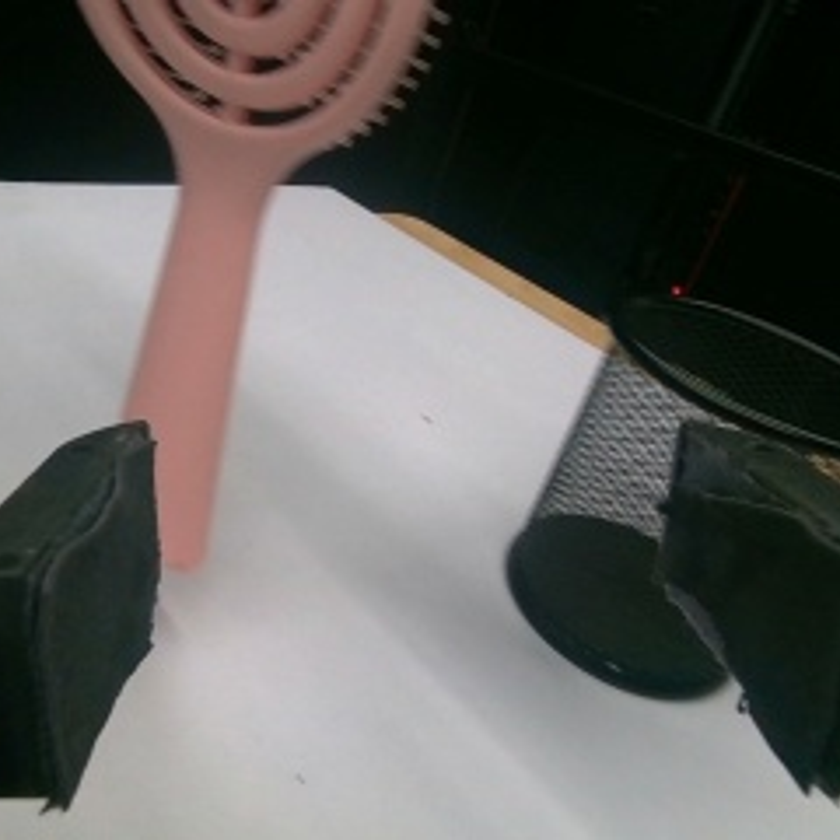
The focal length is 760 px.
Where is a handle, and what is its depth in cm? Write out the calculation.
Pixel: (194, 334)
Opposite edges: (137, 363), (234, 379)
Size in the image = sqrt((234 - 137)^2 + (379 - 363)^2) = 98 px
Physical size: about 2.2 cm
Distance from the camera = focal length * physical size / size in the image = 760 * 2.2 / 98 = 17.1 cm
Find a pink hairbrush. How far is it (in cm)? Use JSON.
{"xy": [264, 78], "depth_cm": 14.1}
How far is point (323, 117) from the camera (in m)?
0.14
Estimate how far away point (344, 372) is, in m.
0.36
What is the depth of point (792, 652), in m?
0.07
